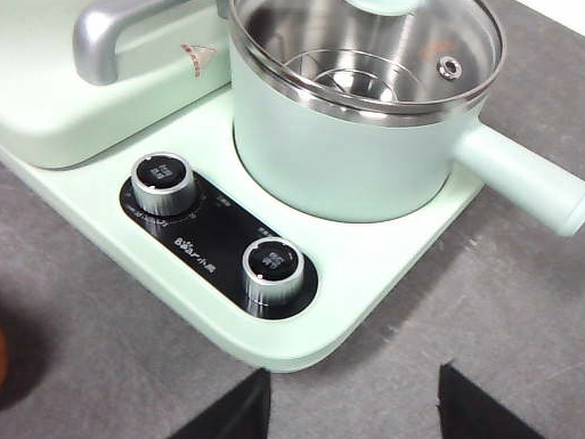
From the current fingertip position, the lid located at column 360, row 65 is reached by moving 0 inches to the right, 3 inches up and 11 inches forward.
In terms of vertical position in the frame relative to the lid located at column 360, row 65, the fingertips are further down.
